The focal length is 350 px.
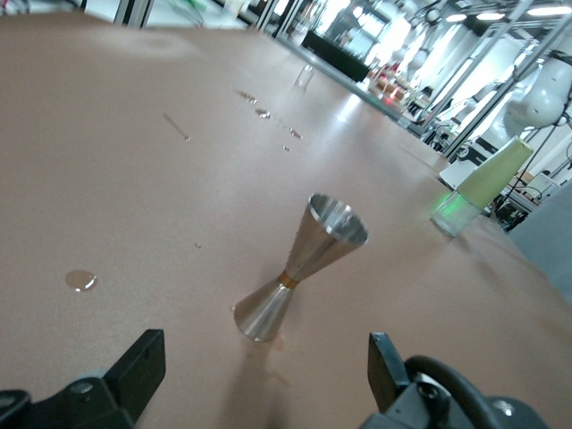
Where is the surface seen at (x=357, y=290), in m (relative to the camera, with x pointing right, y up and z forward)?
(0.080, -0.084, 0.403)

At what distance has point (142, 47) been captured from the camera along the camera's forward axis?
2.062 ft

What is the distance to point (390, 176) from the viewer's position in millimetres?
888

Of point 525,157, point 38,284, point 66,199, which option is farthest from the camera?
point 525,157

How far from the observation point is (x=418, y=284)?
0.502 m

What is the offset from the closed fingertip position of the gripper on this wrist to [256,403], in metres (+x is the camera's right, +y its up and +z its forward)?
(-0.011, -0.062, 0.067)

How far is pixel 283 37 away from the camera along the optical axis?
2234mm

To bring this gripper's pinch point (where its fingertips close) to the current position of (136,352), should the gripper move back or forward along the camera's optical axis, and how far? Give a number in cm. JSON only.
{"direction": "back", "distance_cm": 3.7}

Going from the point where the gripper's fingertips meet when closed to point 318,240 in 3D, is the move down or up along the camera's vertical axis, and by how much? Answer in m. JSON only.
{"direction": "up", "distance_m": 0.048}

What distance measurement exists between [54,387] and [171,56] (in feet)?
2.132

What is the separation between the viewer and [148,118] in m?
0.444

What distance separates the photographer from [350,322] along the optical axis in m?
0.350

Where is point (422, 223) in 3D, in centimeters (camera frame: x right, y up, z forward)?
(28.2, -1.1, 72.9)

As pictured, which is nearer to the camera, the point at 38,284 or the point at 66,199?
the point at 38,284

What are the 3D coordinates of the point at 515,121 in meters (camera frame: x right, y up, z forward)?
(0.712, 0.306, 1.078)

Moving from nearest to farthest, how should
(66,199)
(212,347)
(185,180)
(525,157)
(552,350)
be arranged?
(212,347), (66,199), (185,180), (552,350), (525,157)

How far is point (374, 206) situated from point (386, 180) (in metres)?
0.215

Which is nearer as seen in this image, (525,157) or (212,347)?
(212,347)

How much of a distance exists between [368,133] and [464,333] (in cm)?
83.1

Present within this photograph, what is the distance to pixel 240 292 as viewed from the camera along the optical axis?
301mm

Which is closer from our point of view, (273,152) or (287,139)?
(273,152)

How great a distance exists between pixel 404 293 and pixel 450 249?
298mm

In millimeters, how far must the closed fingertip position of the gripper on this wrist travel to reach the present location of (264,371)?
103

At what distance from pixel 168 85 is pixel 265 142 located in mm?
182

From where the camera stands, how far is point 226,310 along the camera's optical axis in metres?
0.278

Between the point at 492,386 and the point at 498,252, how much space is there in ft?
1.935

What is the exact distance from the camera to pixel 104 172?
1.059 feet
